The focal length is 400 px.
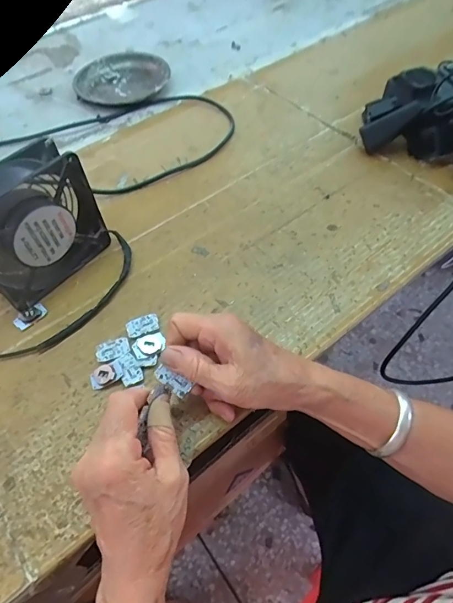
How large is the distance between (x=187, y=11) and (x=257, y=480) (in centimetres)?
104.0

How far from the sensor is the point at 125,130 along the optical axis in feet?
1.842

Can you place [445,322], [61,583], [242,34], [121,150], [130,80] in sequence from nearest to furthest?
[61,583], [121,150], [130,80], [242,34], [445,322]

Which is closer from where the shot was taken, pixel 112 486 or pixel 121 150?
pixel 112 486

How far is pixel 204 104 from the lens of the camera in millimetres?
587

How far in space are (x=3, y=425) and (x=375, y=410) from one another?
0.300m

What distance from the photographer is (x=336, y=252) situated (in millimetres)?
425

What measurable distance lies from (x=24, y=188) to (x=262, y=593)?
3.136 feet

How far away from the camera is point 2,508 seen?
0.298 metres

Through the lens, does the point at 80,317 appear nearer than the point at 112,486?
No

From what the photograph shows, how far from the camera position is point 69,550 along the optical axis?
11.21 inches

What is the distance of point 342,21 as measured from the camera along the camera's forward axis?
725 mm

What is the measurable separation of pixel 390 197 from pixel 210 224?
0.211 metres

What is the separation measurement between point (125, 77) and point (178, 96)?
108 millimetres

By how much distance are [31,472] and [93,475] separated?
0.099 metres

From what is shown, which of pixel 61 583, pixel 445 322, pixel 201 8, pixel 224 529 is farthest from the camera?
pixel 445 322

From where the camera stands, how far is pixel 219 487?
0.997 m

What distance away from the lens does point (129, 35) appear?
723mm

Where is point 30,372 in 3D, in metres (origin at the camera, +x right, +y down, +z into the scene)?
(-0.175, 0.063, 0.360)

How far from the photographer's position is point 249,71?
2.079 feet

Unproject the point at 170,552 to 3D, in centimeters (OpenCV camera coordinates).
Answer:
(-3.5, 15.7, 25.2)

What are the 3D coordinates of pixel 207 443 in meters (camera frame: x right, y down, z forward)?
(-0.015, 0.114, 0.323)

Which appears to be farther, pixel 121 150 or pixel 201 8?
pixel 201 8
